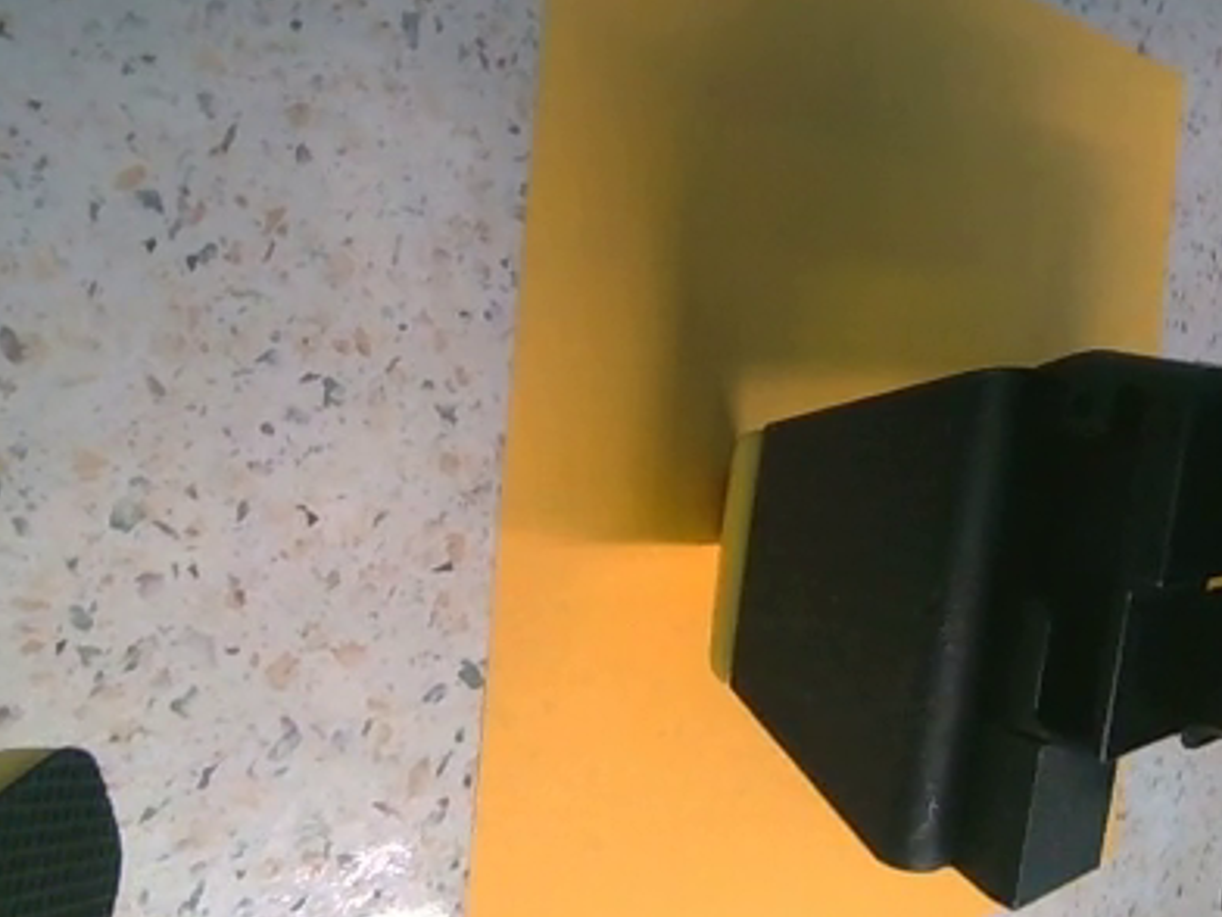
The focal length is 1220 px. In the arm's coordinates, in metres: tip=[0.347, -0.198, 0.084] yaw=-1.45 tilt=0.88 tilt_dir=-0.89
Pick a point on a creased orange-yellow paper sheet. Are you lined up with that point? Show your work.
Creased orange-yellow paper sheet: at (840, 169)
Spot straight below the gripper: (260, 633)
Gap right in the picture ≈ 0.107 m
Gap up in the picture ≈ 0.063 m
Picture right, in the arm's axes = (cos(yaw), sin(yaw)) = (cos(-1.45), sin(-1.45)) = (0.121, -0.993)
Picture up, in the arm's axes = (-sin(yaw), cos(yaw)) = (0.993, 0.121)
Move = gap right × picture right + gap up × picture up = 0.107 × (0.121, -0.993) + 0.063 × (0.993, 0.121) = (0.076, -0.099) m
Target = tip + move = (0.347, -0.198) + (0.076, -0.099) = (0.423, -0.297) m
Distance to move = √(0.076² + (-0.099)²) = 0.125 m
Lined up (within 0.02 m)? 0.125 ≥ 0.02, so no
